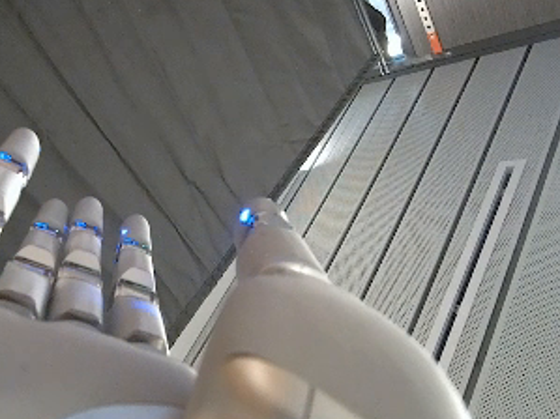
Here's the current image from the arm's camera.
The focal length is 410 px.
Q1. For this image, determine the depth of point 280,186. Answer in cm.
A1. 111 cm

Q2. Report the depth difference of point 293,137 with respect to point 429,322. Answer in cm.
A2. -41 cm

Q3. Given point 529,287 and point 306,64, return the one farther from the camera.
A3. point 529,287

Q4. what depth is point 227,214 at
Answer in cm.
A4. 99 cm

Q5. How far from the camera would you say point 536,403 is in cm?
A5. 131 cm

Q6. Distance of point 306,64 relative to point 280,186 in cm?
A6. 33 cm

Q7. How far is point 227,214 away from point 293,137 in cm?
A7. 29 cm

